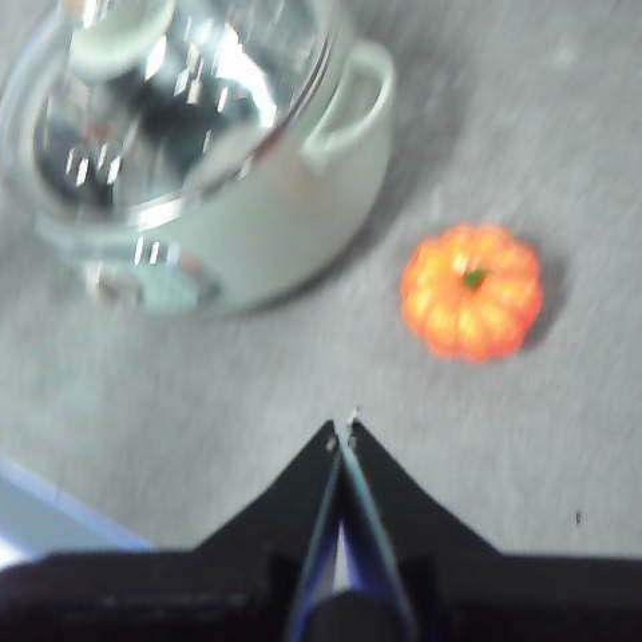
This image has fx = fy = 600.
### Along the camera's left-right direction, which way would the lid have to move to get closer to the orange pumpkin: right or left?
Right

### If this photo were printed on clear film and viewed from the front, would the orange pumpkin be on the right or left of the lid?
Right

